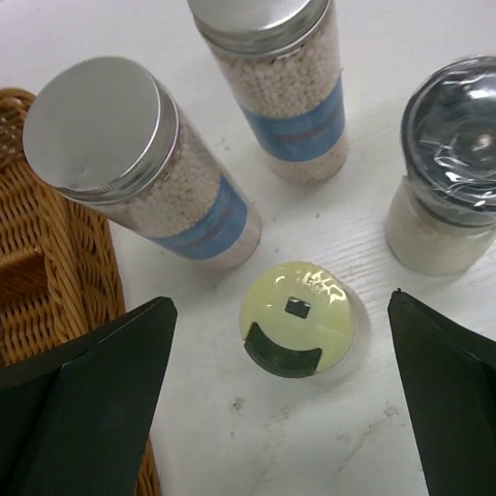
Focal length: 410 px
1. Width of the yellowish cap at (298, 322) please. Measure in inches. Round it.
approx. 2in
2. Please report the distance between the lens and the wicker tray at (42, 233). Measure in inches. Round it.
approx. 10in
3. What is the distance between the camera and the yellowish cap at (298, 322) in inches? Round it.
approx. 6in
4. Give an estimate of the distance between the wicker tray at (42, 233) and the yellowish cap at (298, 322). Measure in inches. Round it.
approx. 7in
